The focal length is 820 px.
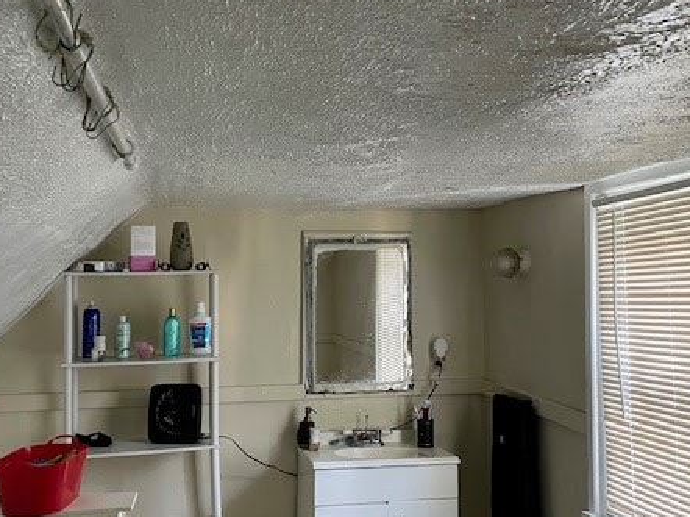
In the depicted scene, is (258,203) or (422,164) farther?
(258,203)

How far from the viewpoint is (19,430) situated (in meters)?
3.63

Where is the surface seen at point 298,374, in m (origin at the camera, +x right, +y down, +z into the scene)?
(-0.22, 0.56, 3.98)

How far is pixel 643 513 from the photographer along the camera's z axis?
2.76m

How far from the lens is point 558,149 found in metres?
2.26

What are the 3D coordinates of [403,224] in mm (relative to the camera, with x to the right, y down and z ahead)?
(294, -173, 4114)

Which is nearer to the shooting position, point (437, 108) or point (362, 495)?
point (437, 108)

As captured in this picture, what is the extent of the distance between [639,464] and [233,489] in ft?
6.34

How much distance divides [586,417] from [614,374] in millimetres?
241

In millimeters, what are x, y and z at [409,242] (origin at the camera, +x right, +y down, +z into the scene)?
(327, -79, 4128)

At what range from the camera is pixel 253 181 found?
2.81 metres

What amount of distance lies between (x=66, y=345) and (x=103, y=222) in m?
0.69

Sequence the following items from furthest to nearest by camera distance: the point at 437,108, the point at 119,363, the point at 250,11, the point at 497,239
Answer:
the point at 497,239, the point at 119,363, the point at 437,108, the point at 250,11

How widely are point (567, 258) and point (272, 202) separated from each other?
1262 mm

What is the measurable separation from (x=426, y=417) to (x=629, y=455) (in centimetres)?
131

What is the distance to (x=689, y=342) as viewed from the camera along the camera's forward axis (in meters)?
2.50

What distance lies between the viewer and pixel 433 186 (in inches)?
122

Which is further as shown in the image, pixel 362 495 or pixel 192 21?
pixel 362 495

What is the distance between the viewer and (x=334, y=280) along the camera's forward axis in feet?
13.3

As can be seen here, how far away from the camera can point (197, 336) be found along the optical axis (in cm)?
356

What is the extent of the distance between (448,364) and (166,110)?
9.29 ft

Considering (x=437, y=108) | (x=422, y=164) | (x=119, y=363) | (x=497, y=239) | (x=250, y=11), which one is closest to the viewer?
(x=250, y=11)

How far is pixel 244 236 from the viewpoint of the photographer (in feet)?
12.9
